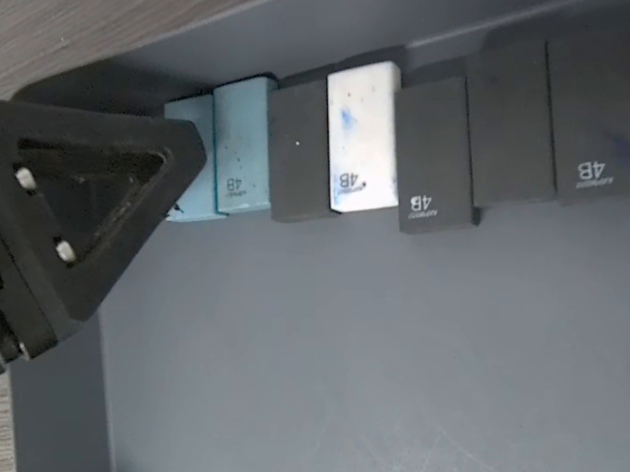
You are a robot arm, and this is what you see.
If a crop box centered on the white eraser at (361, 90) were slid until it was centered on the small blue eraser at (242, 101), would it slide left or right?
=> left
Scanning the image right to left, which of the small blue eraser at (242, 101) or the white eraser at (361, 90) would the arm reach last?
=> the small blue eraser
